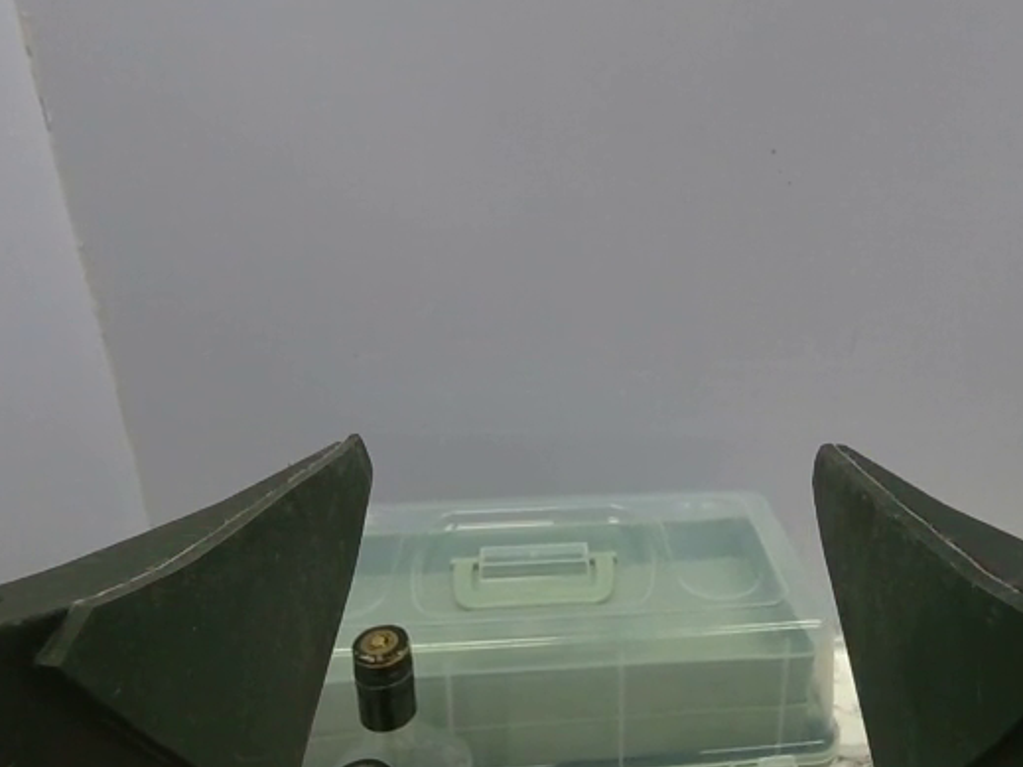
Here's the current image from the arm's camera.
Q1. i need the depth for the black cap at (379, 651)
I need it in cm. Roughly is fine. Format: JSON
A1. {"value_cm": 38}

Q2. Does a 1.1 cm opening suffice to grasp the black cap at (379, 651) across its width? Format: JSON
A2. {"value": false}

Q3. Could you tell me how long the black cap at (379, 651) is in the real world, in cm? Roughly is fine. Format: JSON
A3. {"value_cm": 5}

